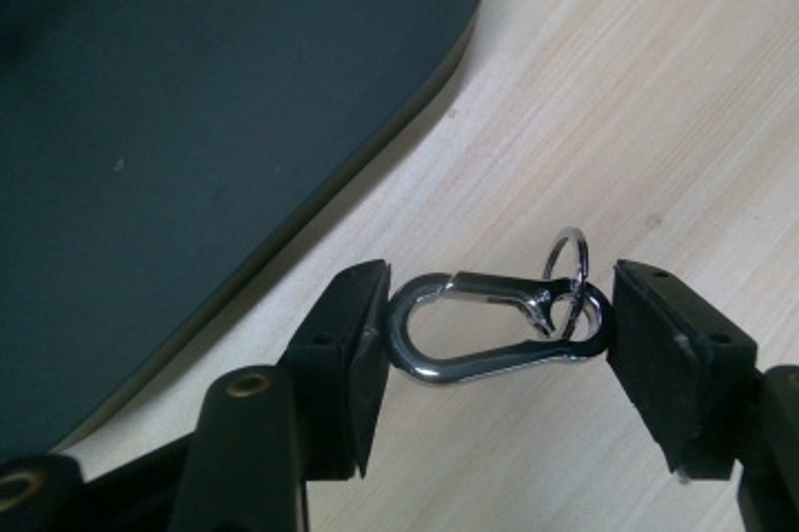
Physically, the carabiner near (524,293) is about 4.6 cm in length.
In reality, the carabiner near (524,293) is 1.8 cm wide.
